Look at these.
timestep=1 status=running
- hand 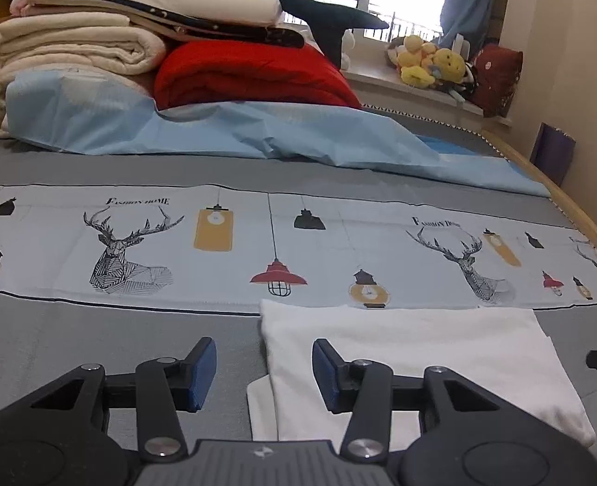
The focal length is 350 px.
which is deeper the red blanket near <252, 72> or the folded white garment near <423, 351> The red blanket
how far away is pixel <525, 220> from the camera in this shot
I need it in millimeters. 849 mm
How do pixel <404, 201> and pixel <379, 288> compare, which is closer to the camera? Pixel <379, 288>
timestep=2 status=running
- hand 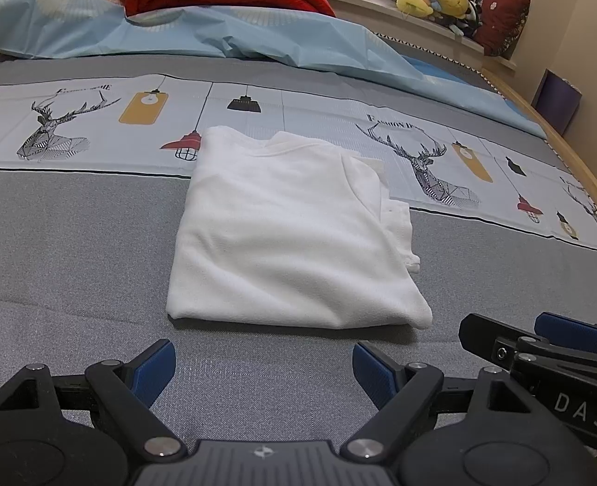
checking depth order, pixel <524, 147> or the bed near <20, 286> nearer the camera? The bed near <20, 286>
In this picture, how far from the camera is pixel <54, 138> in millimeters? 416 mm
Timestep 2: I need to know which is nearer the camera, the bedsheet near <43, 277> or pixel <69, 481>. Pixel <69, 481>
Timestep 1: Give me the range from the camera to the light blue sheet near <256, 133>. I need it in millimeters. 824 mm
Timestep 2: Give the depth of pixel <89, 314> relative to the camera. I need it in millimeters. 261 mm
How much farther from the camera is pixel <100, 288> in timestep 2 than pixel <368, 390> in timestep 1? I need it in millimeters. 195 mm
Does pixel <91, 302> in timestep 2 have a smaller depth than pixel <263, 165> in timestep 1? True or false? True
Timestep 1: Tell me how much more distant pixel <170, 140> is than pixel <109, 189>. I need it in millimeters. 176 mm
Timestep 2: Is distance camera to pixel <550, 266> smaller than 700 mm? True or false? True
